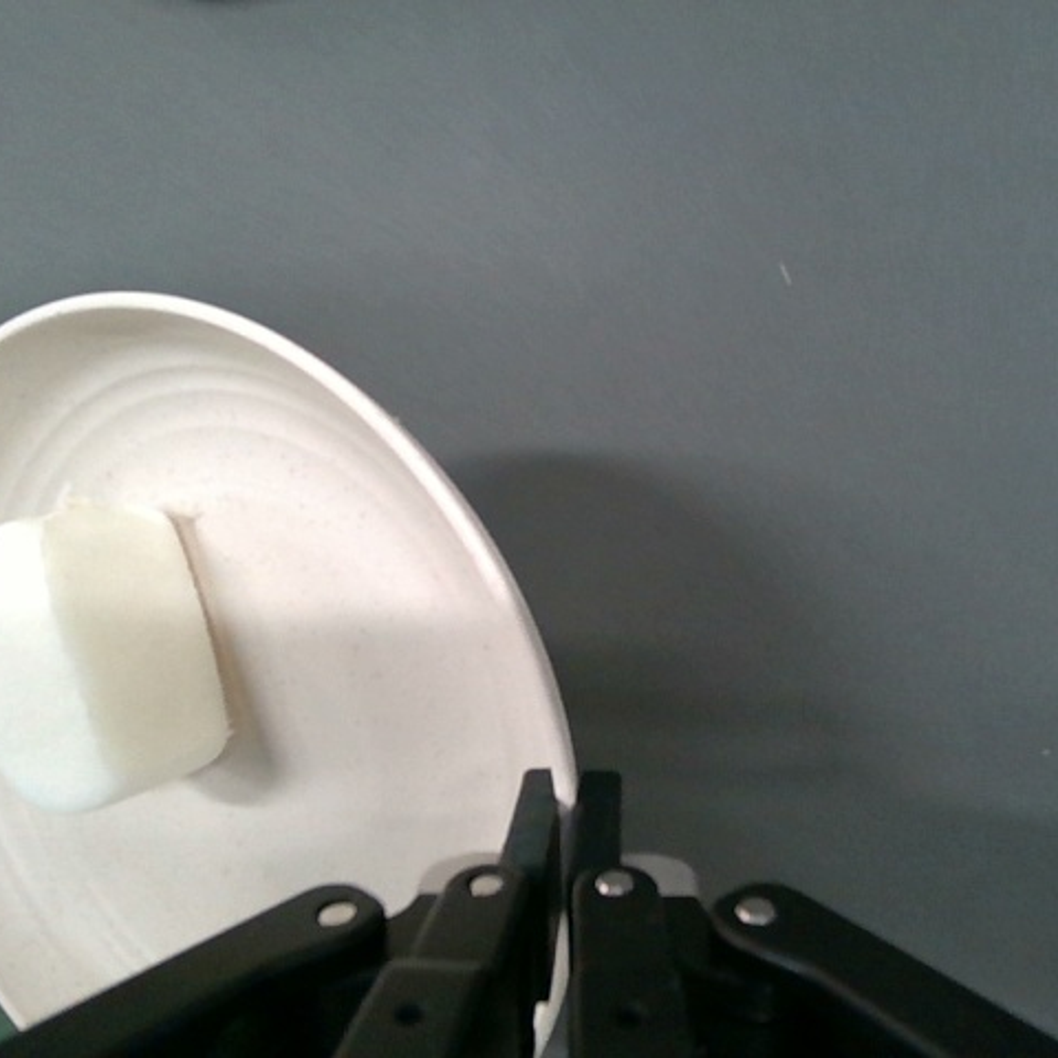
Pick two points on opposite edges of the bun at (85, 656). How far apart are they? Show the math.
Actual size: about 5.9 cm
Opposite edges: (44, 516), (127, 797)
Size in pixels = sqrt((127 - 44)^2 + (797 - 516)^2) = 293 px
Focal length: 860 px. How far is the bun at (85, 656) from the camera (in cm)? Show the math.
Depth = focal length * actual size / size in pixels = 860 * 5.9 / 293 = 17.3 cm
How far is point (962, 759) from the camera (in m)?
0.238
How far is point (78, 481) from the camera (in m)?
0.194
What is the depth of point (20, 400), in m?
0.183
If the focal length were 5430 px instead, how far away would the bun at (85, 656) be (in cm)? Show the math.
Depth = focal length * actual size / size in pixels = 5430 * 5.9 / 293 = 109.3 cm
